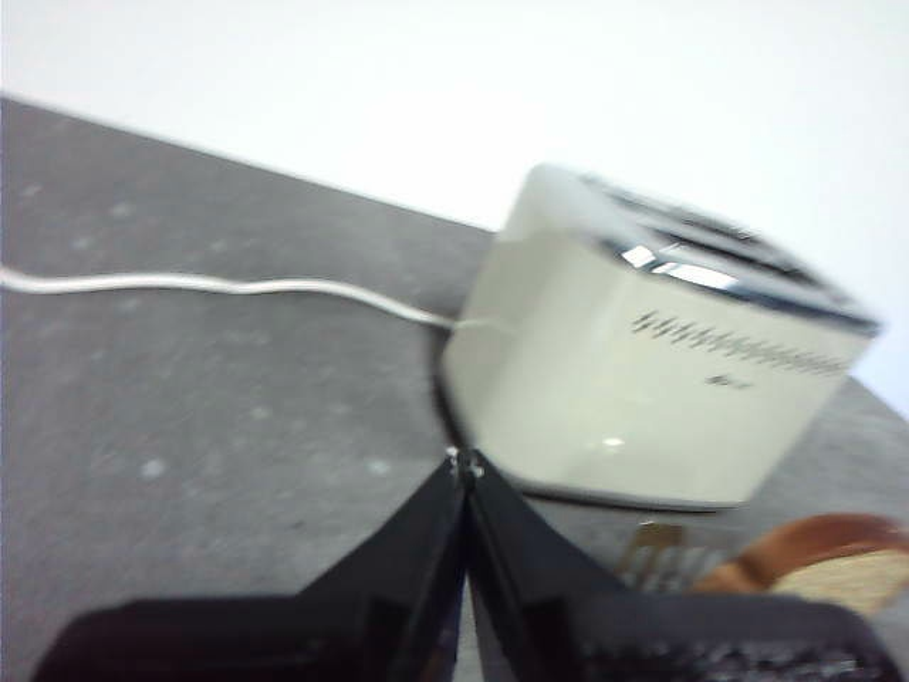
Query: How far is the bread displaced vertically from the end effector's aim, in the end effector frame, in inches? Format: JSON Count down as positive.
Result: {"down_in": 3.8}
Query: Is the bread leftward or rightward of the gripper? Format: JSON
Result: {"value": "right"}
Query: Depth of the bread from the viewer, in inches? Format: JSON
Result: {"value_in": 9.9}
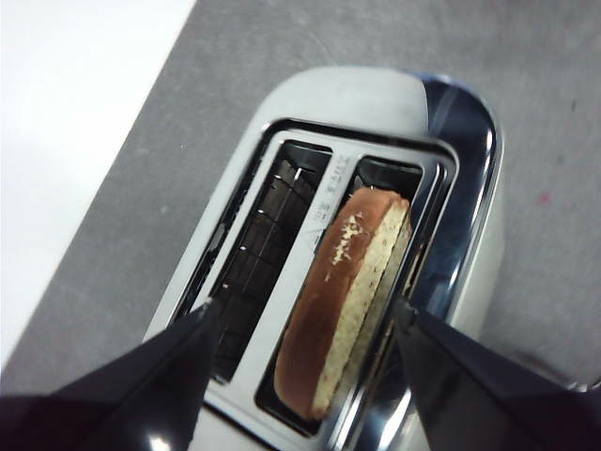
Query: How far is the toaster displaced vertically from the end effector's aim, in the end effector frame, in inches? Format: JSON Count down as positive.
Result: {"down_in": -1.4}
Query: Is the bread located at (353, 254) leftward or rightward of the gripper? Format: JSON
Result: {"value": "right"}
Query: Depth of the toaster from the viewer, in inches? Format: JSON
Result: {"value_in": 9.9}
